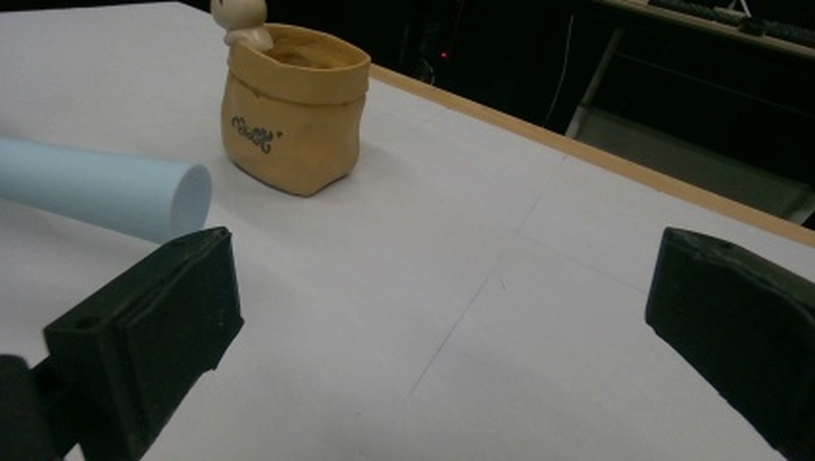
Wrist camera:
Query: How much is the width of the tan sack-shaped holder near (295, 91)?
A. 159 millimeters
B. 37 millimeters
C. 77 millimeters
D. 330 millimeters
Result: C.
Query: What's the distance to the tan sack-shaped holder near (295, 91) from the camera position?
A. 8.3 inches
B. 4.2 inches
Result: A.
